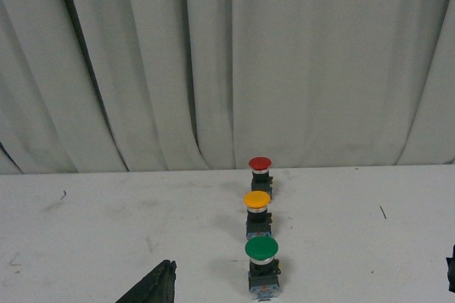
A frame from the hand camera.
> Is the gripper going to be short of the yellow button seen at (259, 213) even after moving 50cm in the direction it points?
no
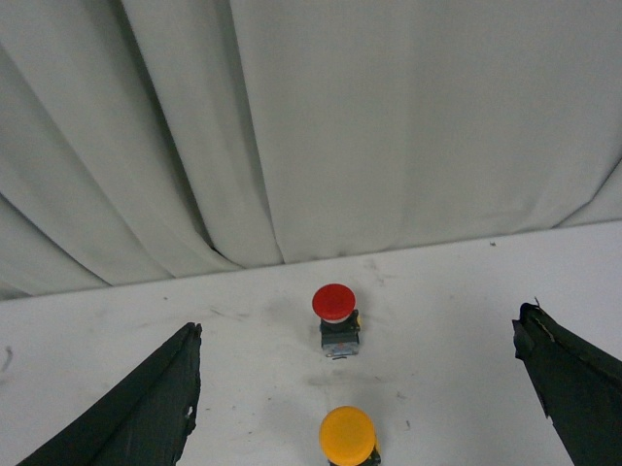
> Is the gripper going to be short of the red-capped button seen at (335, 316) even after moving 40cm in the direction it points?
no
